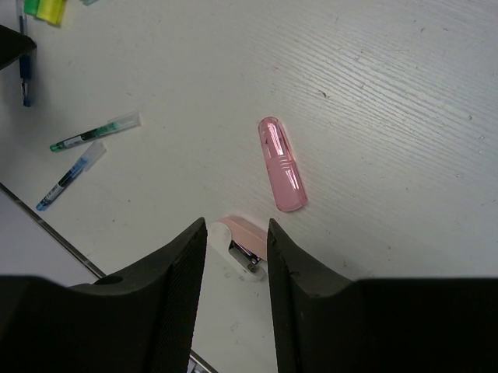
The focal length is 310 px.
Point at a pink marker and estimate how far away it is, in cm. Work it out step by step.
Position in the image: (289, 194)
Opposite edges: (264, 119), (294, 209)
Size in pixels = √((294 − 264)² + (209 − 119)²) = 95 px
True size ≈ 8.5 cm
Depth = focal length × true size / size in pixels = 310 × 8.5 / 95 = 27.7 cm
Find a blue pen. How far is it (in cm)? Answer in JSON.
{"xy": [25, 61], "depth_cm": 39.4}
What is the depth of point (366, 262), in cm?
25.5
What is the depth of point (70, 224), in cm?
38.8
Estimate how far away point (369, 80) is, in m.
0.244
